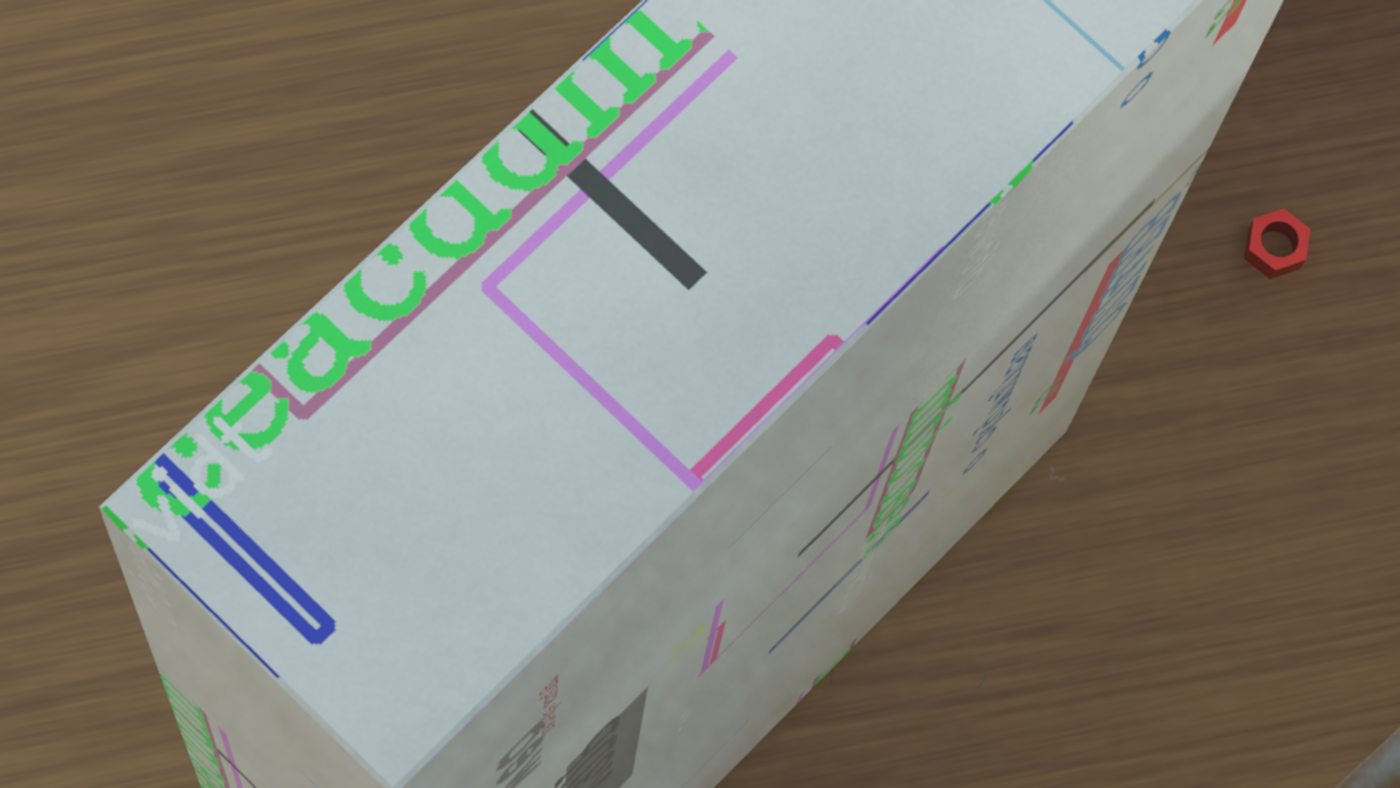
[request] Who's farther from the camera here, point (599,421) or the nut at (1284,227)?
[reply] the nut at (1284,227)
[request] how much deeper in the frame is point (734,764) than point (1091,69)
In cm, please.
[reply] 27.2 cm
[request] For this image, determine the depth of point (985,152). In cm, please.
[reply] 54.3 cm
[request] In the actual world, point (985,152) is how far from the nut at (1284,227), in cm?
[reply] 33.2 cm
[request] Guess how far point (1186,52) is from the lens. In cm, please.
[reply] 57.6 cm
